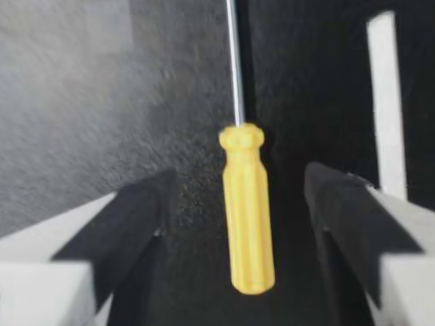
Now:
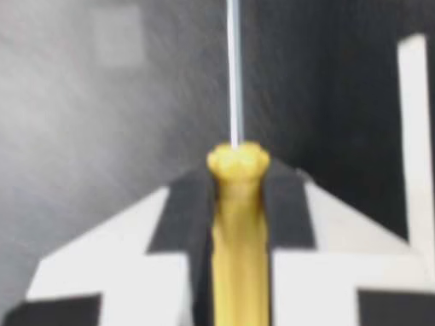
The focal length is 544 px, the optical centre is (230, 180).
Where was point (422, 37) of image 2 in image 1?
[391, 15]
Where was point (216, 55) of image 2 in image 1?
[200, 36]
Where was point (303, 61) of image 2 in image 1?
[280, 39]
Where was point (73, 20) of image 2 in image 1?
[69, 9]
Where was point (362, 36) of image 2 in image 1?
[334, 12]
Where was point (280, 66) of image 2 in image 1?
[259, 44]
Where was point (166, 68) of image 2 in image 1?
[156, 51]
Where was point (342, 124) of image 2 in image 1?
[318, 95]
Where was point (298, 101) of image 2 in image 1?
[276, 76]
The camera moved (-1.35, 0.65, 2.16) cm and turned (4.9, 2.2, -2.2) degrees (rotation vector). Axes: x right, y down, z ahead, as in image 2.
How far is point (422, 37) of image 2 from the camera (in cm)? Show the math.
In image 1: (391, 15)
Lens distortion: small
With the camera's turn undone = (391, 15) rotated by (-4.9, -2.2, 2.2) degrees = (370, 72)
Parallax in x = 370 - 422 = -52 px
Pixels from centre = 370 - 230 = 140 px
Depth = (focal length * move right - pixels from centre * move ahead) / parallax = (544 * (-1.35) - 140 * 2.16) / (-52) = (-734.4 - 302.4) / (-52) = -1036.8 / (-52) = 19.9 cm
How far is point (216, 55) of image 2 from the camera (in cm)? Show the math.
In image 1: (200, 36)
Lens distortion: small
With the camera's turn undone = (200, 36) rotated by (-4.9, -2.2, 2.2) degrees = (184, 83)
Parallax in x = 184 - 216 = -32 px
Pixels from centre = 184 - 230 = -46 px
Depth = (focal length * move right - pixels from centre * move ahead) / parallax = (544 * (-1.35) - (-46) * 2.16) / (-32) = (-734.4 - (-99.36)) / (-32) = -635.04 / (-32) = 19.8 cm
